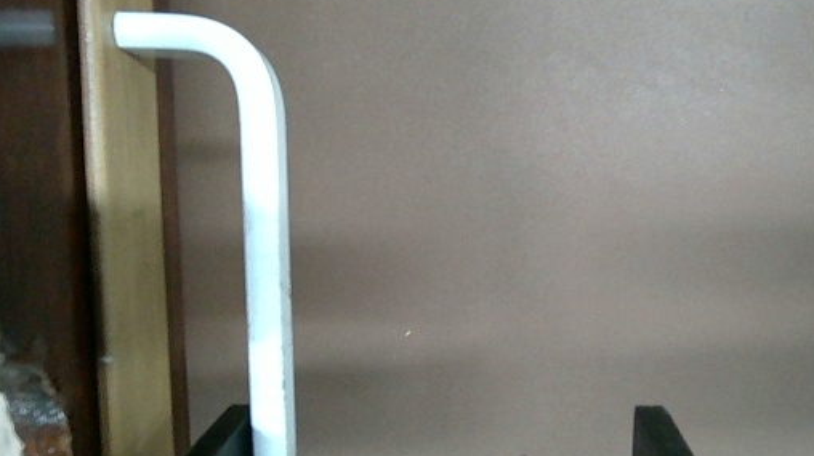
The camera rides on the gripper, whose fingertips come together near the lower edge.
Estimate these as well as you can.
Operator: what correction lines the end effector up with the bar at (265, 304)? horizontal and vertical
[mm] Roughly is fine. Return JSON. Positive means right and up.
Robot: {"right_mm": -36, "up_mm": 46}
